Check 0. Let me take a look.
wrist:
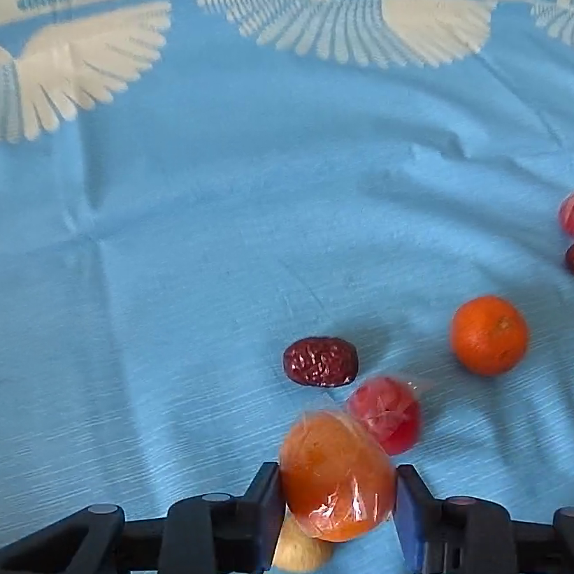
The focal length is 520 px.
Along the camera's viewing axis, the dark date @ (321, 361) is 0.221m out.
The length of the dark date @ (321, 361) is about 0.033m.
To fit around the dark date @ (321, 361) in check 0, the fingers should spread 0.022m.
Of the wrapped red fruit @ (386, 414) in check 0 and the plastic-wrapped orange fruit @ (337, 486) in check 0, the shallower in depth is the plastic-wrapped orange fruit.
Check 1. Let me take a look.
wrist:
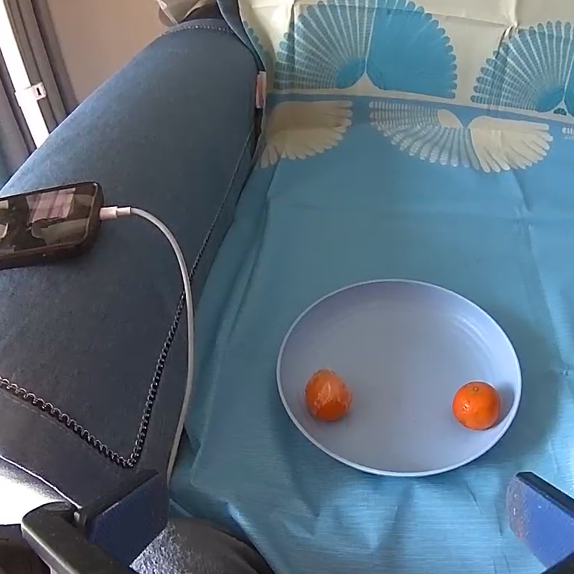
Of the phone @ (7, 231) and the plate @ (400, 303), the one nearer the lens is the phone.
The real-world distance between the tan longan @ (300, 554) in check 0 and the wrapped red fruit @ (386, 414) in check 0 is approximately 0.065m.
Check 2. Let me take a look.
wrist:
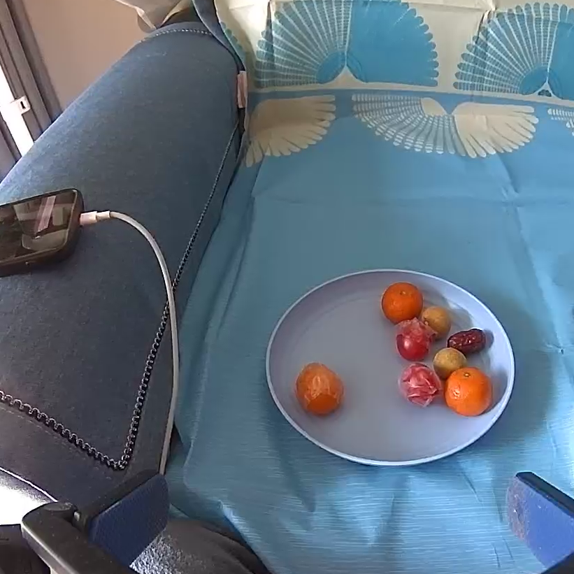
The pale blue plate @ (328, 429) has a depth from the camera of 0.396m.
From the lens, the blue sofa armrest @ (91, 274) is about 0.339m away.
